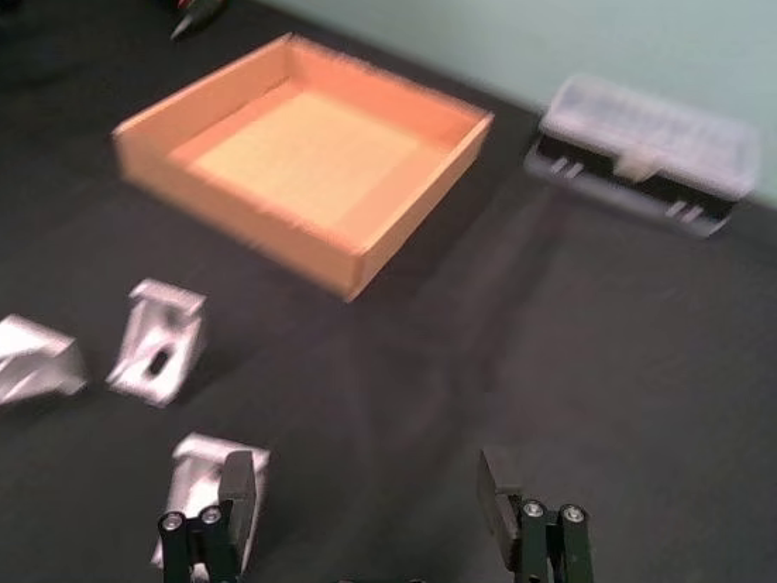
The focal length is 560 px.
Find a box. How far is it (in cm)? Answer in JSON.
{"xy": [312, 153], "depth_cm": 44.9}
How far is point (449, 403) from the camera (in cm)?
30.7
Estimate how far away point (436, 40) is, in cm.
84.9
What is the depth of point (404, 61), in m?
0.579
